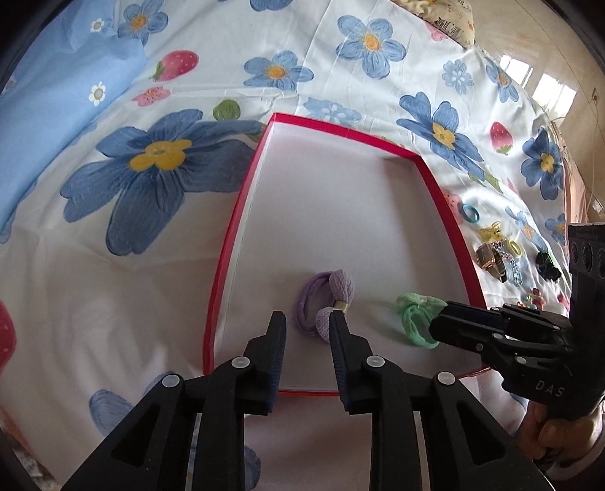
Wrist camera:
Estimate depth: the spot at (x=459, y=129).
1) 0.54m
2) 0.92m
1
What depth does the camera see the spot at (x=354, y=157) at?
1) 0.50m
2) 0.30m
2
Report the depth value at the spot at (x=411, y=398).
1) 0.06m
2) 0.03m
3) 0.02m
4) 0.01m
1
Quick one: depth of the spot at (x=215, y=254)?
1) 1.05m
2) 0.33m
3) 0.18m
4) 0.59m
3
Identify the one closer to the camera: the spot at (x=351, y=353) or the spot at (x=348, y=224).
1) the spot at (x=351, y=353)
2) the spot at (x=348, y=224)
1
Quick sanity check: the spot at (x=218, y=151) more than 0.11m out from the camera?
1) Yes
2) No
1
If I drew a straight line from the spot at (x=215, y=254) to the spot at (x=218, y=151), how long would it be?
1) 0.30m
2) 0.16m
2
